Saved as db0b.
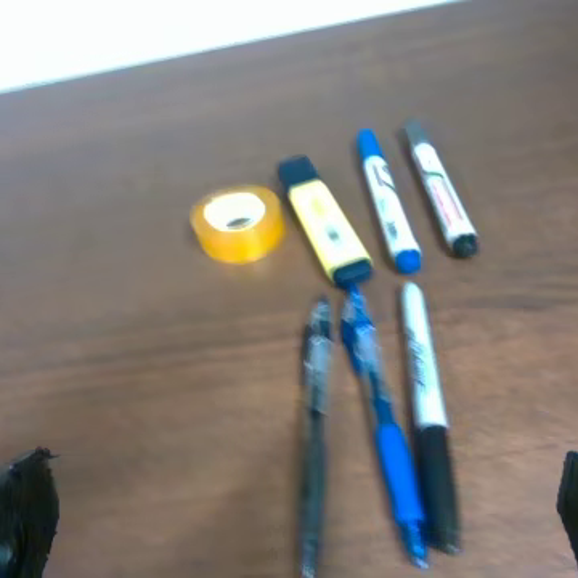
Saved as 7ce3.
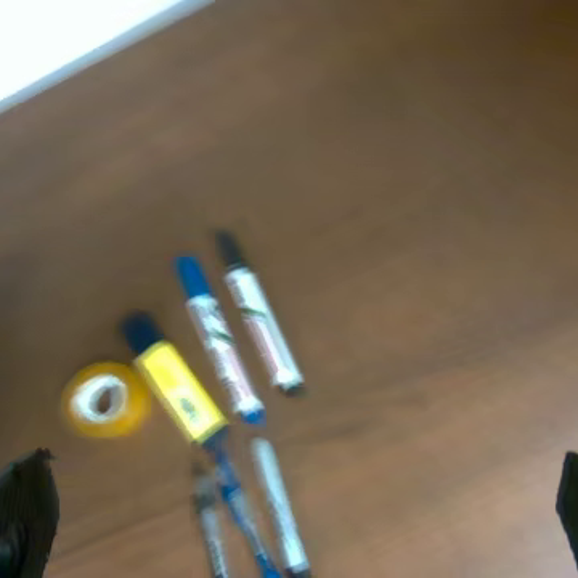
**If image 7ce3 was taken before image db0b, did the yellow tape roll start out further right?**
no

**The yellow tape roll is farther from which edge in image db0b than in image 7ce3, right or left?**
left

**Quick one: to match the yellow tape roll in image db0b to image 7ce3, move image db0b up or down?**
down

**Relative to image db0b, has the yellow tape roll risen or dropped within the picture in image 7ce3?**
dropped

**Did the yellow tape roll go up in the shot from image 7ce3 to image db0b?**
yes

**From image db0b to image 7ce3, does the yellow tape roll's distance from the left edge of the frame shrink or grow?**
shrink

